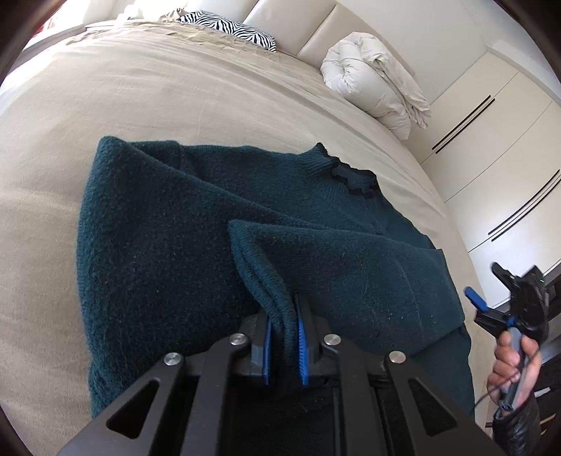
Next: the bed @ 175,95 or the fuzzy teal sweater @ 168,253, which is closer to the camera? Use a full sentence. Of the two, the bed @ 175,95 and the fuzzy teal sweater @ 168,253, the one nearest the camera is the fuzzy teal sweater.
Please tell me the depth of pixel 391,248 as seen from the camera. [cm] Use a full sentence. Pixel 391,248 appears at a camera distance of 20.1cm.
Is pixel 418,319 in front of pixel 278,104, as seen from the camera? Yes
